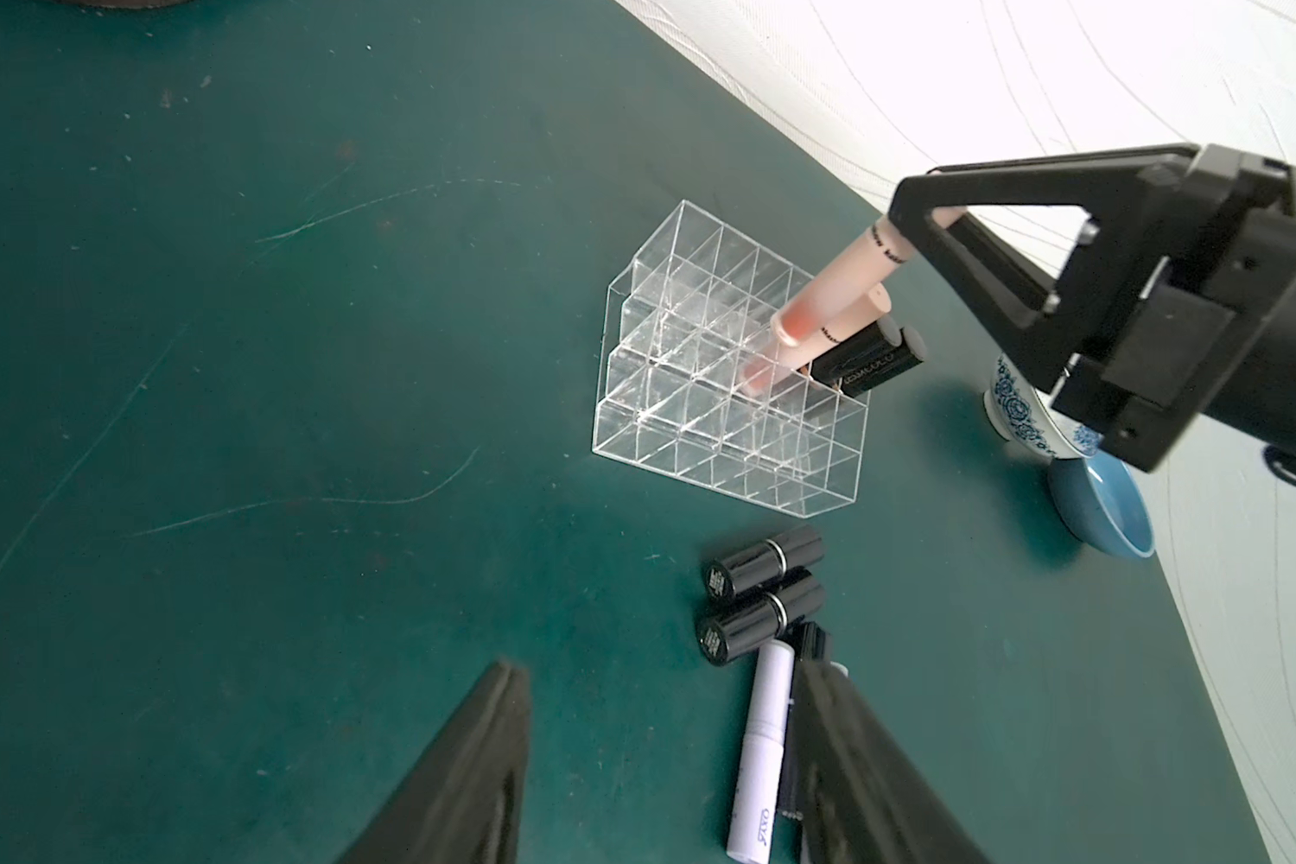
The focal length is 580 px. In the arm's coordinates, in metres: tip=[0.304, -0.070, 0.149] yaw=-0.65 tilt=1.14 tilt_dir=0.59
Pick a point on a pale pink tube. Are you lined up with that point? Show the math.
Pale pink tube: at (877, 252)
Spot straight below the gripper: (420, 728)
Error right in the picture ≈ 0.098 m
Error up in the picture ≈ 0.142 m
Picture right, in the arm's axes = (cos(yaw), sin(yaw)) = (cos(-0.65), sin(-0.65)) = (0.796, -0.605)
Picture up, in the arm's axes = (-sin(yaw), cos(yaw)) = (0.605, 0.796)
Move = error right × picture right + error up × picture up = 0.098 × (0.796, -0.605) + 0.142 × (0.605, 0.796) = (0.164, 0.054) m
Goal = tip + move = (0.304, -0.070) + (0.164, 0.054) = (0.468, -0.016) m
Distance to move = √(0.164² + 0.054²) = 0.173 m
Lined up (within 0.02 m)? 0.173 ≥ 0.02, so no
